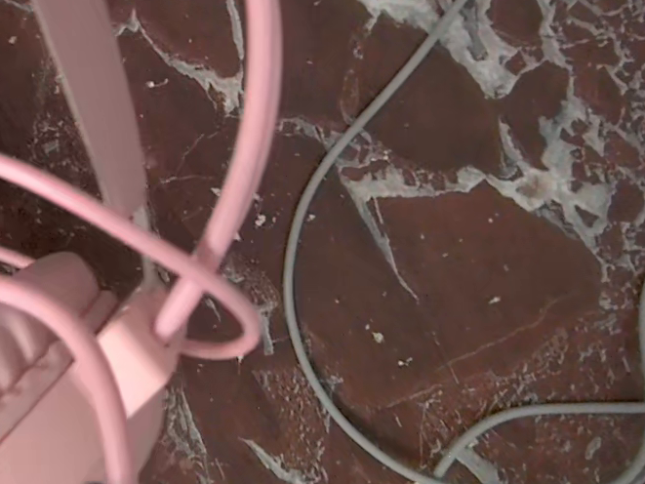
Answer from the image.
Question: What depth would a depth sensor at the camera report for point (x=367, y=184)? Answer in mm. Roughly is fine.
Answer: That's 296 millimetres.

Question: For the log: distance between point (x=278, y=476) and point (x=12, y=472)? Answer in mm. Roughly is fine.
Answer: About 200 millimetres, straight-line.

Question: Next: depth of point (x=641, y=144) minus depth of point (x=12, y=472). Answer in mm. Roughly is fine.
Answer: The gap is 203 millimetres.

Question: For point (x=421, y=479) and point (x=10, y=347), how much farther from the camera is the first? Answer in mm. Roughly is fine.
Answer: That's about 186 millimetres.

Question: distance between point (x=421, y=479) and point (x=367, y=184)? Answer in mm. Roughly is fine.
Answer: Somewhere around 116 millimetres.

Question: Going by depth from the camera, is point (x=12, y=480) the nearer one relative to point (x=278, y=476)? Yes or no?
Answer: Yes

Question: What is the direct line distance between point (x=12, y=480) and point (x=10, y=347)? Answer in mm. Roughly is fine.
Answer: They're about 23 millimetres apart.

